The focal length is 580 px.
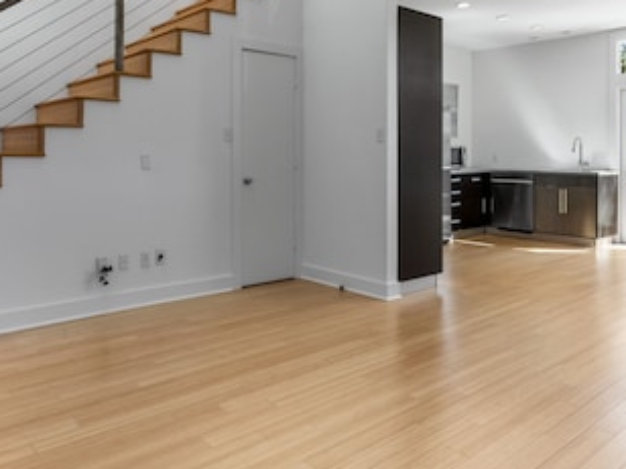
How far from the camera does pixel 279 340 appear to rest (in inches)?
142

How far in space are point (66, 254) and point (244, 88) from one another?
195 centimetres

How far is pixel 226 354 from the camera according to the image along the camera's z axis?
3.35m

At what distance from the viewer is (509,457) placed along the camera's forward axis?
90.5 inches

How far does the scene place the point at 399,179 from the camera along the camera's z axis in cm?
463

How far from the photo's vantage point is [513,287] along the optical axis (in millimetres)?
5096

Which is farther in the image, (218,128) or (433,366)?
(218,128)

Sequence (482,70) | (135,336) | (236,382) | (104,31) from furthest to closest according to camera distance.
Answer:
(482,70) > (104,31) > (135,336) > (236,382)

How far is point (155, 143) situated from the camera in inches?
166

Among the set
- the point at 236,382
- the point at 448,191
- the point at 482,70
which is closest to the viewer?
the point at 236,382

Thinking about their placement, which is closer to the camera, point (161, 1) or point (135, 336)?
point (135, 336)

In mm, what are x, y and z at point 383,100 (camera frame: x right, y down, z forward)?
(545, -1075, 4484)

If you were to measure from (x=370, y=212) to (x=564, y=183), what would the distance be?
3877 mm

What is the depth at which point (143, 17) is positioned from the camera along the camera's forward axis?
479cm

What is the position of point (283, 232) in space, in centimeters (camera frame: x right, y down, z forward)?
(-28, -4, 516)

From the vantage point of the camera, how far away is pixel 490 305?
4.50 metres

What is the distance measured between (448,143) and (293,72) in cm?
324

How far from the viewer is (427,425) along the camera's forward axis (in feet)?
8.37

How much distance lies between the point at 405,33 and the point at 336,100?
795mm

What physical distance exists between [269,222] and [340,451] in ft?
9.58

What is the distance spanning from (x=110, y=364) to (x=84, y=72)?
259 centimetres

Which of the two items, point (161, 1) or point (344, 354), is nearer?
point (344, 354)

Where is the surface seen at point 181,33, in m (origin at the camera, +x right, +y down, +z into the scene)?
(-1.02, -1.57, 4.26)
